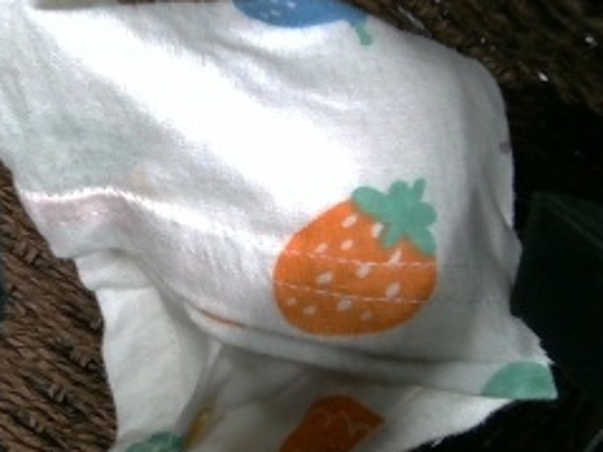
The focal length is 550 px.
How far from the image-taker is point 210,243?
9.3cm

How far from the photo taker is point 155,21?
87mm

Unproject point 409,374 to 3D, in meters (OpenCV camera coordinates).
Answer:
(0.018, 0.025, 0.096)

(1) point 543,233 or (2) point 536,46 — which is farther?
(2) point 536,46

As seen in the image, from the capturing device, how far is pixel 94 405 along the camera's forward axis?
14.8 cm

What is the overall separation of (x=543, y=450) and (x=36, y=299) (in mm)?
126

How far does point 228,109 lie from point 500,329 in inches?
2.15

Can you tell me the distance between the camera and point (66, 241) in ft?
0.311

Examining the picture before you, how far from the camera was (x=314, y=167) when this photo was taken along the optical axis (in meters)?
0.089

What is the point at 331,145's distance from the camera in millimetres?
90

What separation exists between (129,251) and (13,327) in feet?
0.221

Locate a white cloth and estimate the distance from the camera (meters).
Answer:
[251, 165], 0.088 meters

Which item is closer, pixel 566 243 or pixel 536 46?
pixel 566 243

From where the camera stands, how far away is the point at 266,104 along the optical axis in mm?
90

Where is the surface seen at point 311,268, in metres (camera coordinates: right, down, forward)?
(0.001, 0.007, 0.090)

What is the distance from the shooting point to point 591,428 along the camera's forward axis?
12.4 centimetres

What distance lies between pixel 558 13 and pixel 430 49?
2.4 centimetres

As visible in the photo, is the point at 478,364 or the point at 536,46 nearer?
the point at 478,364
